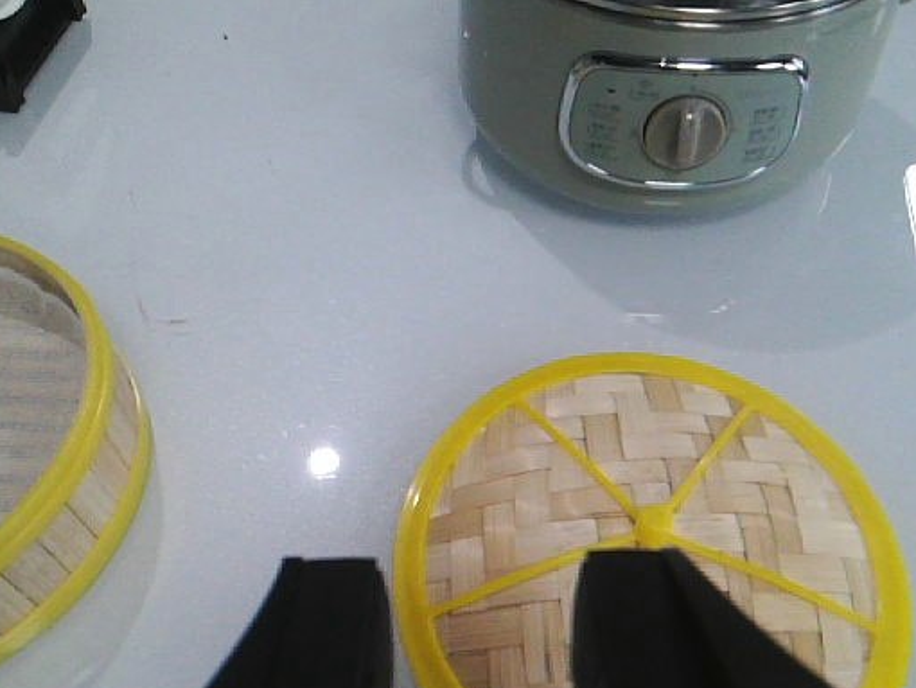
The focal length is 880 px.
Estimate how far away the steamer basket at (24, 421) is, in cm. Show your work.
Actual size: about 18.7 cm
Edges: (24, 246), (24, 643)
Size in the image = 643 - 246 = 397 px
Depth = focal length * actual size / size in the image = 880 * 18.7 / 397 = 41.5 cm
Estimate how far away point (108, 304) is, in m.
0.498
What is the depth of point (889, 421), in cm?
44.6
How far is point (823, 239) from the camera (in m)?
0.518
